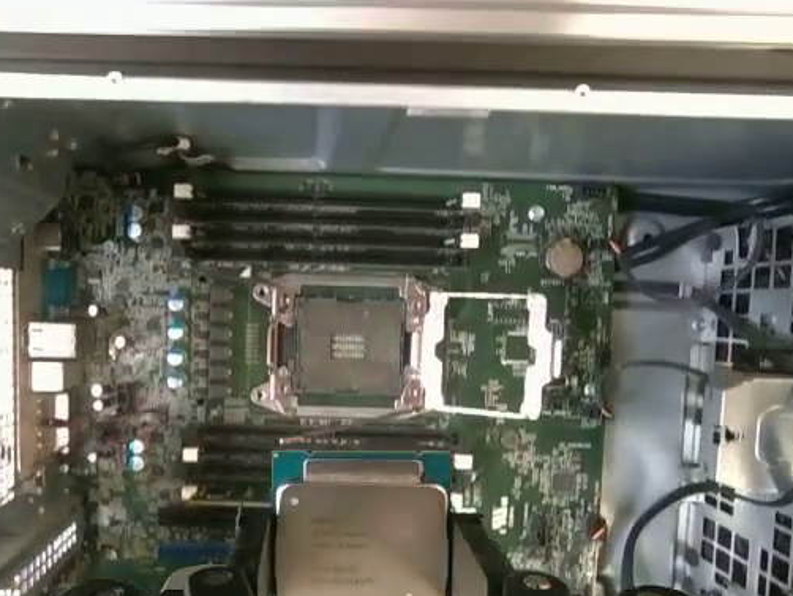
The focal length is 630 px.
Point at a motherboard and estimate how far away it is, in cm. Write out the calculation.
Pixel: (270, 312)
Opposite edges: (88, 378), (602, 380)
Apparent size = √((602 - 88)² + (380 - 378)²) = 514 px
Real size ≈ 28.0 cm
Depth = focal length · real size / apparent size = 630 · 28.0 / 514 = 34.3 cm
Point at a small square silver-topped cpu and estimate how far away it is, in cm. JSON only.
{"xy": [362, 549], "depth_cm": 15.6}
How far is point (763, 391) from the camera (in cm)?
26.0
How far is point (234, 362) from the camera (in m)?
0.338
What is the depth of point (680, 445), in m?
0.361
